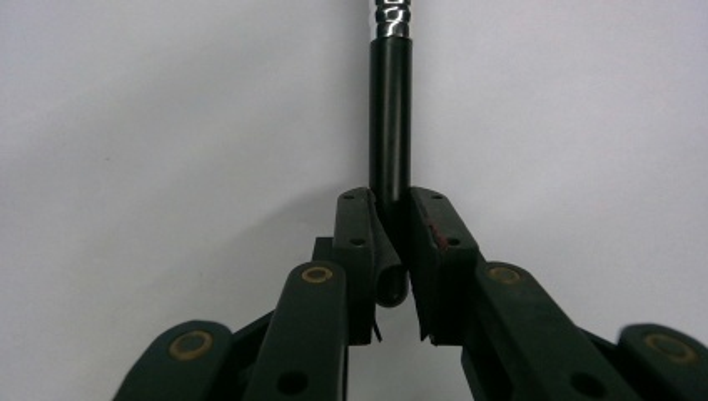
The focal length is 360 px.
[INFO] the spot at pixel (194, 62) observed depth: 0.113 m
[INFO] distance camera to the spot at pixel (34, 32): 0.110 m
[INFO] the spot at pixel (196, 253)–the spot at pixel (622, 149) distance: 0.144 m
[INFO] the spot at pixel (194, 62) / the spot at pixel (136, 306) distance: 0.078 m
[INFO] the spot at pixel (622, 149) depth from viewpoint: 0.121 m
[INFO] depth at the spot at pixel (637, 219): 0.122 m
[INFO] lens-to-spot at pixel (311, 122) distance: 0.115 m
